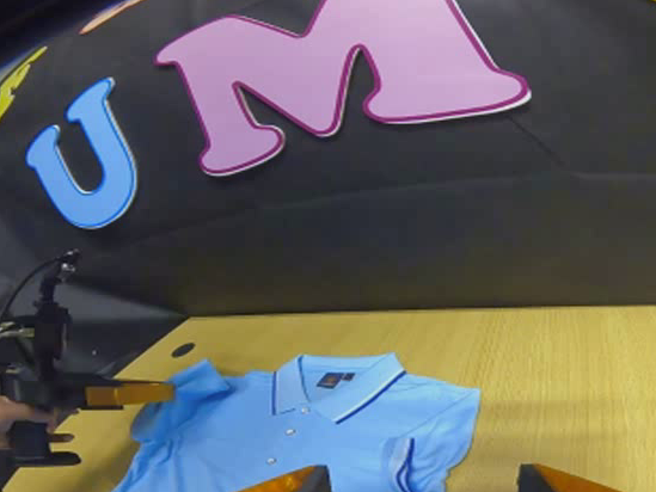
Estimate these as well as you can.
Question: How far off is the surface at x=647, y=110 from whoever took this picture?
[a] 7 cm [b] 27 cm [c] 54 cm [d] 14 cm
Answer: [b]

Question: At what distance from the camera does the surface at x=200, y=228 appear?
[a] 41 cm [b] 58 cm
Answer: [b]

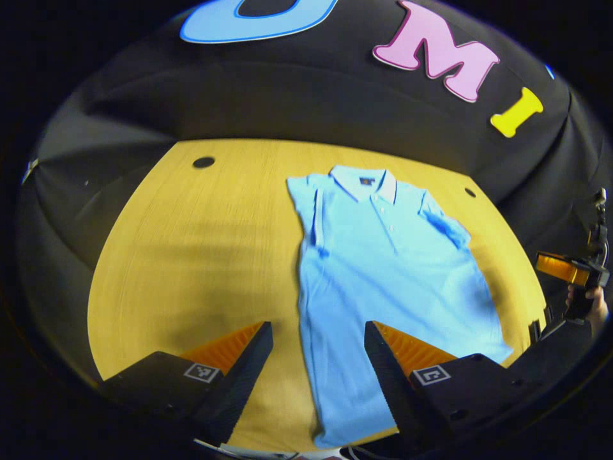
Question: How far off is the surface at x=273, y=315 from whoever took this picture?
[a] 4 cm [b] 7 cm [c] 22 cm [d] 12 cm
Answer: [c]

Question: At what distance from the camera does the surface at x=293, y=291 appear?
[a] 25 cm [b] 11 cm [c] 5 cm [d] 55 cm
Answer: [a]

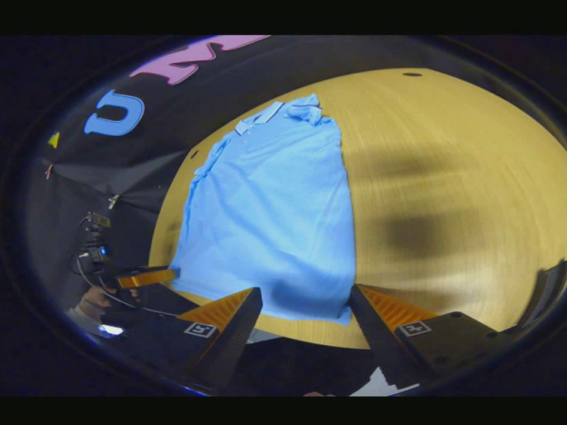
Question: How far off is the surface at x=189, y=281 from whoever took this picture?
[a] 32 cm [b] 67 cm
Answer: [a]

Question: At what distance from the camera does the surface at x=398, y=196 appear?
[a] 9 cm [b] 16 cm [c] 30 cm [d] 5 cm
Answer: [b]

